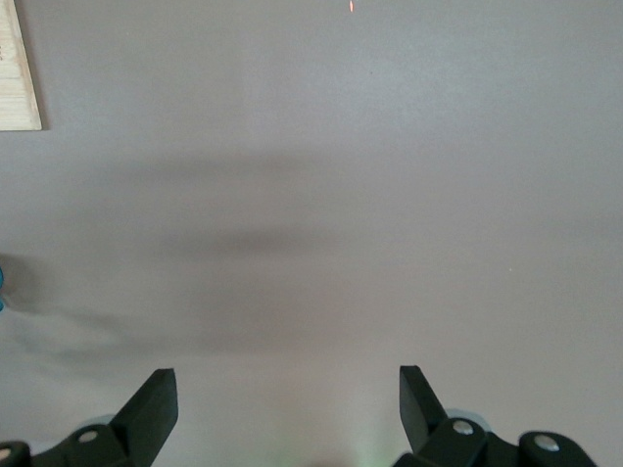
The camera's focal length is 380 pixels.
Input: So which is further, the point at <538, 379> or the point at <435, 67>?
(A) the point at <538, 379>
(B) the point at <435, 67>
Output: A
Input: distance camera the point at <215, 24>
(A) 26 inches
(B) 19 inches
Output: B
Input: For my depth test, please say which of the point at <412, 210> and the point at <421, 380> is the farther object.
(A) the point at <421, 380>
(B) the point at <412, 210>
Output: B
Input: How far does the point at <320, 15> lie from the point of view of this shot?
(A) 18 inches
(B) 9 inches
Output: A
Input: Along the viewing direction, how far away is the point at <489, 224>?
(A) 21 inches
(B) 30 inches
(C) 44 inches
(D) 64 inches
Output: A
Input: Distance of the point at <412, 210> relative to the point at <489, 224>?
(A) 4 inches
(B) 7 inches
Output: A
